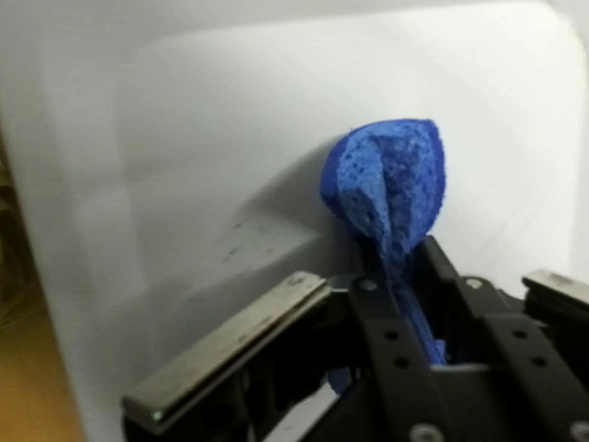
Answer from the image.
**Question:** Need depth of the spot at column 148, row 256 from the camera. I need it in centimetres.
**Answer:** 19.3

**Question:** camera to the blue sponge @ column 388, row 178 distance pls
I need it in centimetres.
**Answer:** 14.6

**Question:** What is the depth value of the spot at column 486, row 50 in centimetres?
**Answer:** 16.7

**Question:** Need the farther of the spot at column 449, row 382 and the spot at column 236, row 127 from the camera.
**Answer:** spot at column 236, row 127

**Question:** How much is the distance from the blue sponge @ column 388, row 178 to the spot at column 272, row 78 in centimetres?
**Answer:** 6.2

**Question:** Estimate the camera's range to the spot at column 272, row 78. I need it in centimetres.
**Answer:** 17.2

